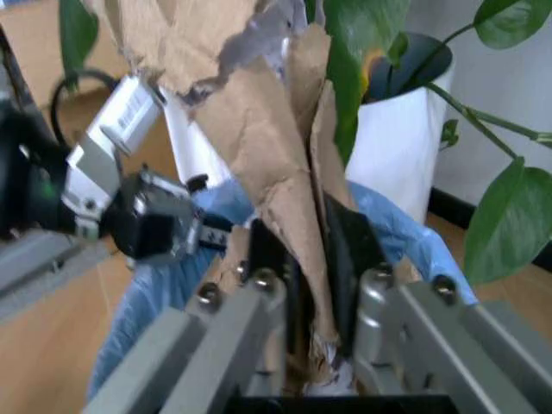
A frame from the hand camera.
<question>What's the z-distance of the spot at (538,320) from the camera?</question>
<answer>The depth is 21.8 inches.</answer>
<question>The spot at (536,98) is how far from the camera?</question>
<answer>That's 21.9 inches.</answer>
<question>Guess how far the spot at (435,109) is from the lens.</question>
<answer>Looks like 14.8 inches.</answer>
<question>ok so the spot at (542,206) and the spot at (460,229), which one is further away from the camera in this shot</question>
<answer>The spot at (460,229) is farther.</answer>
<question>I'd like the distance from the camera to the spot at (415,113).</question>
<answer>Maybe 14.2 inches.</answer>
